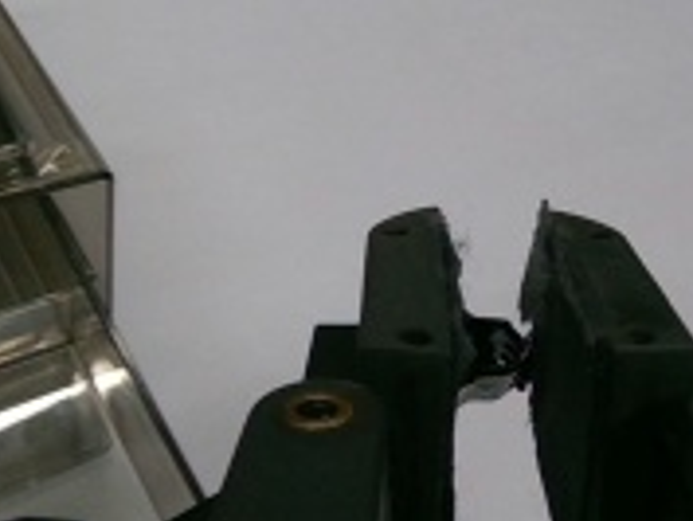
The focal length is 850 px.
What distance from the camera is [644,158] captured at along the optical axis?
36.0 centimetres

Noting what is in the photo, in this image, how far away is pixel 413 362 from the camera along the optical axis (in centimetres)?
8.0

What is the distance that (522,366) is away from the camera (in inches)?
3.84

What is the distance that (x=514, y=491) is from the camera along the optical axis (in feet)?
0.802

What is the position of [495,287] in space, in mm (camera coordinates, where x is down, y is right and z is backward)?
(10, 52, -293)

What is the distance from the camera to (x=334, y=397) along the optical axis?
0.247ft

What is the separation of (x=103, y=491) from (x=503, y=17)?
0.939ft

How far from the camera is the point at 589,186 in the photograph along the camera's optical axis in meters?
0.340

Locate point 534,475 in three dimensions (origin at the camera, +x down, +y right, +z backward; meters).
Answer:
(0.064, 0.056, -0.249)

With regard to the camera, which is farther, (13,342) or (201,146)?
(201,146)

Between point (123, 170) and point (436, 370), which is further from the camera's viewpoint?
point (123, 170)

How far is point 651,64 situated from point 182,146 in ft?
0.790

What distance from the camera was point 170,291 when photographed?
263 mm

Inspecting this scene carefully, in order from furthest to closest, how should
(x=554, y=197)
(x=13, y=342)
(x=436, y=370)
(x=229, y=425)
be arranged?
1. (x=554, y=197)
2. (x=229, y=425)
3. (x=13, y=342)
4. (x=436, y=370)

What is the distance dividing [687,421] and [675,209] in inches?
11.52

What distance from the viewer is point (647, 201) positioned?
1.119 ft

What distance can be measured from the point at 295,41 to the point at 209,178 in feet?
0.290

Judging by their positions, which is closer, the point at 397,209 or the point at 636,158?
the point at 397,209

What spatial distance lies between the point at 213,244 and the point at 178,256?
1.2 cm

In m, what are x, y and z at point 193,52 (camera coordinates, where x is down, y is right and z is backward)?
(-0.080, -0.057, -0.335)

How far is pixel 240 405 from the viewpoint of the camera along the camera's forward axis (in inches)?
9.60

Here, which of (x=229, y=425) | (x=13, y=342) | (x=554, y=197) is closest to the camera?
(x=13, y=342)
